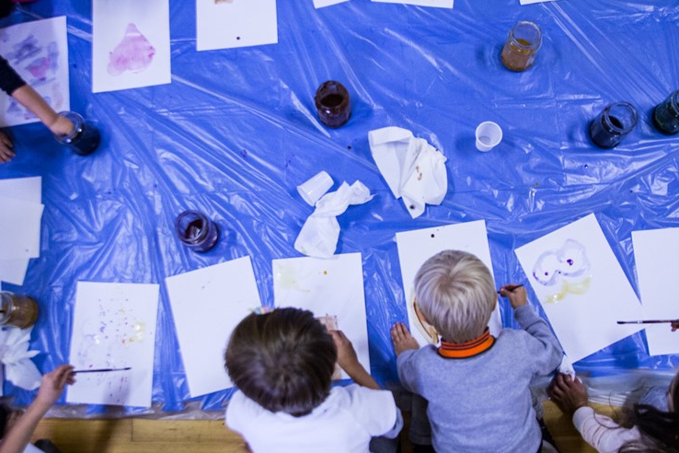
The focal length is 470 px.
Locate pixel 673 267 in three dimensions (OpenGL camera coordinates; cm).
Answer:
(82, -10, -114)

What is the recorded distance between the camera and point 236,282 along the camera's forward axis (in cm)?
118

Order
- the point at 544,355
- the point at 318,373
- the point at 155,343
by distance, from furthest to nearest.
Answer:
the point at 155,343, the point at 544,355, the point at 318,373

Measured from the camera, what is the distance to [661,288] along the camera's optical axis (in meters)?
1.13

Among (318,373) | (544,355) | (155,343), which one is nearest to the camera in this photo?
(318,373)

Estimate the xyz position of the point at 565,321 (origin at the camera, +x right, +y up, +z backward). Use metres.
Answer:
(0.54, -0.23, -1.12)

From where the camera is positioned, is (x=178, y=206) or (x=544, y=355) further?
(x=178, y=206)

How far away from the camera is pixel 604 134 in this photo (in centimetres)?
115

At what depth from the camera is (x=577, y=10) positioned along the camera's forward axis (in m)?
1.27

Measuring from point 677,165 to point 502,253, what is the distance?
0.50 m

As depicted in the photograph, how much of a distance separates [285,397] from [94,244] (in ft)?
2.60

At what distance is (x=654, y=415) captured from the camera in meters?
0.86

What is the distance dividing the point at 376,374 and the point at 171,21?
3.69 feet

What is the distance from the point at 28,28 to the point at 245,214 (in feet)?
2.89

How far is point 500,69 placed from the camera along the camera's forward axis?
1.26m

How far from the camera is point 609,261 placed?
45.1 inches

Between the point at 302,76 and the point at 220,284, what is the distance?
1.98ft

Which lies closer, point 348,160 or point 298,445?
point 298,445

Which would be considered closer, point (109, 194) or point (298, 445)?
point (298, 445)

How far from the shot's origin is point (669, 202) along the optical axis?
117 centimetres

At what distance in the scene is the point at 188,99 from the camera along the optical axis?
130 cm

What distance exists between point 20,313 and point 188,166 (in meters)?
0.56

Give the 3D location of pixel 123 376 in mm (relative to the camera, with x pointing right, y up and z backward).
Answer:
(-548, -380, -1173)
